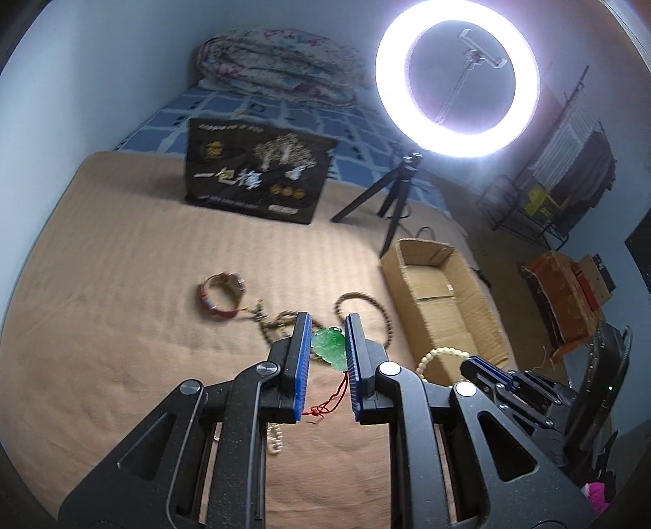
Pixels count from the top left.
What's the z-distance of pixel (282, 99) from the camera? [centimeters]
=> 90.5 centimeters.
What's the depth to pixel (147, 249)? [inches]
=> 11.9 inches.
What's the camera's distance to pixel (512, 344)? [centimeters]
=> 93.0 centimeters.
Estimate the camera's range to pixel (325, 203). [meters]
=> 0.510 meters.
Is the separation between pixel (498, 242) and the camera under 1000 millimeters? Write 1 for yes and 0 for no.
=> 0
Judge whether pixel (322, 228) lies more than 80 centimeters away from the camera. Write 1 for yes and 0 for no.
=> 0
